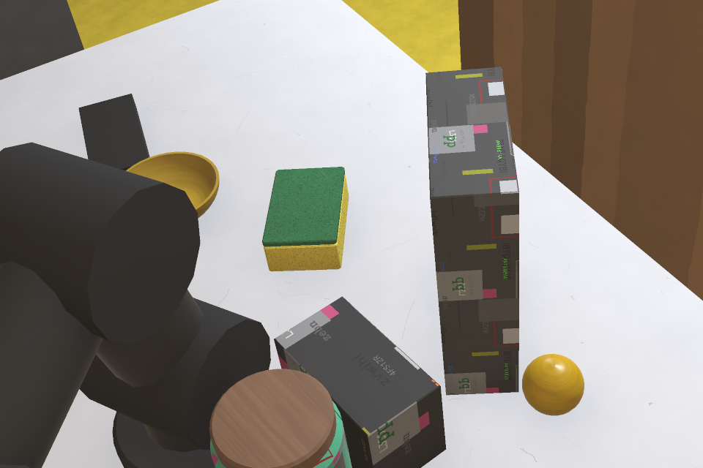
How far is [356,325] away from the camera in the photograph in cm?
74.0

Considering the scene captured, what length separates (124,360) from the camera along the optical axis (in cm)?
63.6

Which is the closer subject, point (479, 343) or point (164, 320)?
point (164, 320)

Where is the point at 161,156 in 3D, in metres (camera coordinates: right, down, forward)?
(-0.200, -0.081, 1.010)

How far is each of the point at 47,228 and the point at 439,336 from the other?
1.282 feet

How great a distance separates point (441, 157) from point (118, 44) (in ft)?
2.362

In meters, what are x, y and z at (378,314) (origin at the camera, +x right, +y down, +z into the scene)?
(0.024, 0.071, 0.854)

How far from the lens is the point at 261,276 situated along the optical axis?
0.907m

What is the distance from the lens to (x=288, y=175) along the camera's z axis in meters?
0.950

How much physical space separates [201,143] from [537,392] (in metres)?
0.513

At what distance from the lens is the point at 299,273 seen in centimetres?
90.4

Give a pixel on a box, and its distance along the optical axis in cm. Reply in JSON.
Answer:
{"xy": [368, 387], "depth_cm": 69.4}

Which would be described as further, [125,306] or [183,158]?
[183,158]

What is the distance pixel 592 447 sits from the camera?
2.390ft

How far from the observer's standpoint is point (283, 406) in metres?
0.626

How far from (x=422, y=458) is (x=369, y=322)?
110mm

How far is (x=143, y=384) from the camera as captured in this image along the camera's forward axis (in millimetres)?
663

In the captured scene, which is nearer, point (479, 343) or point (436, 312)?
point (479, 343)
